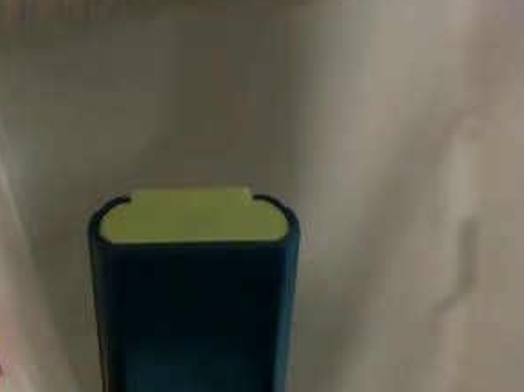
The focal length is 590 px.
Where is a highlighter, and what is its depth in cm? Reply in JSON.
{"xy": [193, 247], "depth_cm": 7.1}
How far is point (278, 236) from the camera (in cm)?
7.2
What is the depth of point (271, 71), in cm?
18.0
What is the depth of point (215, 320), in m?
0.074
